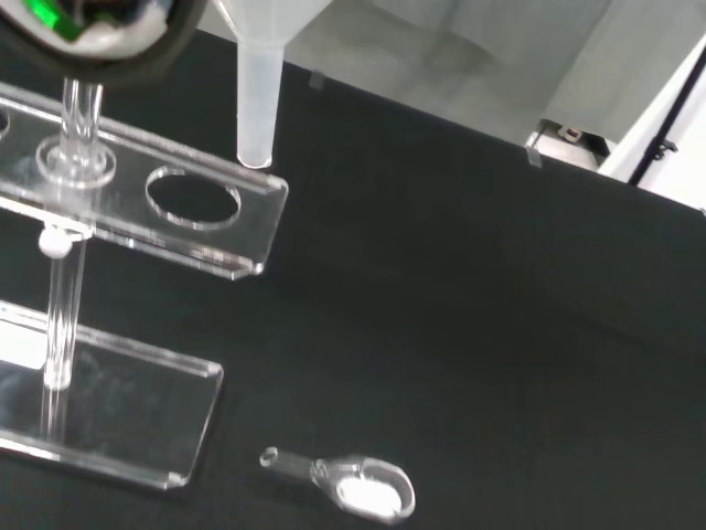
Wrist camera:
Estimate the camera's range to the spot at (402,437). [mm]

502

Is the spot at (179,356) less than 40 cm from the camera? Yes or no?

No.

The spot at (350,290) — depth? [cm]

59.6

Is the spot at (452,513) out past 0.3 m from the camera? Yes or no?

Yes.

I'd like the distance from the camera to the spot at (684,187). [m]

1.218

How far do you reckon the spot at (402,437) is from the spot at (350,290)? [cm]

14.7

